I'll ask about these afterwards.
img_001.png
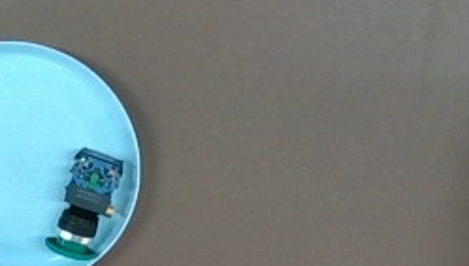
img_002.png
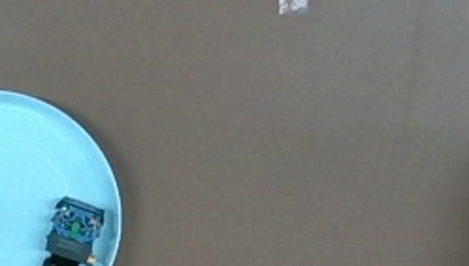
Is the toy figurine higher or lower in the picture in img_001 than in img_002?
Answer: higher
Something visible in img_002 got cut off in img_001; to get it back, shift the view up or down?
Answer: up
